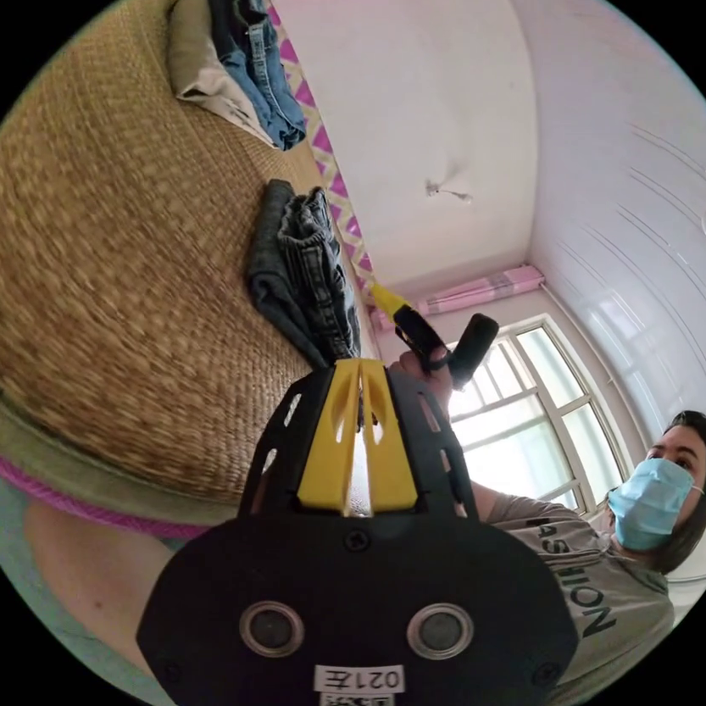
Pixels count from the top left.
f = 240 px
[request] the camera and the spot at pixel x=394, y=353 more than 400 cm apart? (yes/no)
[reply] No.
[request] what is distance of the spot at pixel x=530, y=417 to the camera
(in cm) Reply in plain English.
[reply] The spot at pixel x=530, y=417 is at a depth of 169 cm.
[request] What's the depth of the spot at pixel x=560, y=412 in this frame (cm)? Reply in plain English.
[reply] The distance between the lens and the spot at pixel x=560, y=412 is 157 cm.
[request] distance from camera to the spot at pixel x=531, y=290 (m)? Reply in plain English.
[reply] In camera coordinates, the spot at pixel x=531, y=290 has a depth of 2.16 m.
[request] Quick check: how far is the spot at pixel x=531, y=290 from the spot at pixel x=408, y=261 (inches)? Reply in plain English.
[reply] The distance separating the spot at pixel x=531, y=290 and the spot at pixel x=408, y=261 is roughly 58 in.
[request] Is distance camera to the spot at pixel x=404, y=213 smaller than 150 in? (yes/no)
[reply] Yes.
